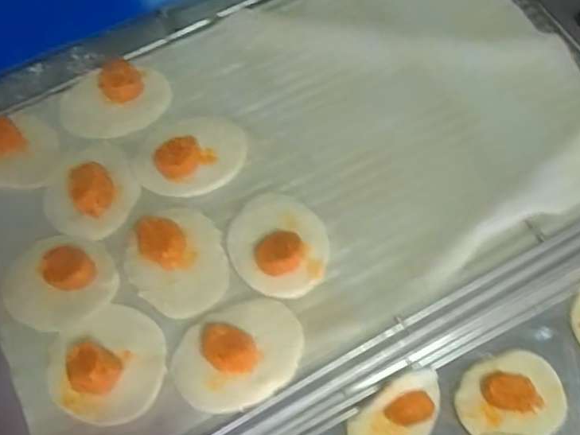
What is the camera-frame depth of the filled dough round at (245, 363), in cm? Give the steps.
Opposite edges: (174, 386), (302, 327)
Actual size across the view ≈ 11.5 cm
Size in the image = √((302 - 174)² + (386 - 327)²) = 141 px
Focal length ≈ 610 px
Depth = focal length · actual size / size in the image = 610 · 11.5 / 141 = 49.8 cm
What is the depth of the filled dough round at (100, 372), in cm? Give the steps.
Opposite edges: (110, 304), (110, 427)
Actual size across the view ≈ 9.9 cm
Size in the image = 427 - 304 = 123 px
Depth = focal length · actual size / size in the image = 610 · 9.9 / 123 = 49.1 cm
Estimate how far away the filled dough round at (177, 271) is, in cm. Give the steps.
Opposite edges: (178, 208), (178, 320)
Actual size across the view ≈ 9.8 cm
Size in the image = 320 - 208 = 112 px
Depth = focal length · actual size / size in the image = 610 · 9.8 / 112 = 53.4 cm
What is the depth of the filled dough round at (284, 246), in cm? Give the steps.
Opposite edges: (278, 193), (278, 299)
Actual size across the view ≈ 9.2 cm
Size in the image = 299 - 193 = 106 px
Depth = focal length · actual size / size in the image = 610 · 9.2 / 106 = 52.9 cm
